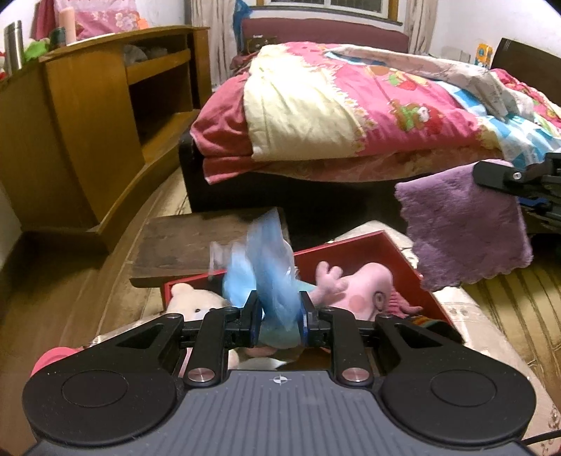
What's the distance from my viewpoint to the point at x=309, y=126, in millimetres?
approx. 387 millimetres
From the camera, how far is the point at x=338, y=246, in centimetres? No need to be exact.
approx. 32 centimetres
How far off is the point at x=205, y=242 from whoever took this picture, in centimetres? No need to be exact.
approx. 43 centimetres
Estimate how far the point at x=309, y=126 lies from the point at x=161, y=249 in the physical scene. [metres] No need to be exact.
approx. 0.32 metres
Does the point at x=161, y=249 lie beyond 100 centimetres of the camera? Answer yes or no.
no
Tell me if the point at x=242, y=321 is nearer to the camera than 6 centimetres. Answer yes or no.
no
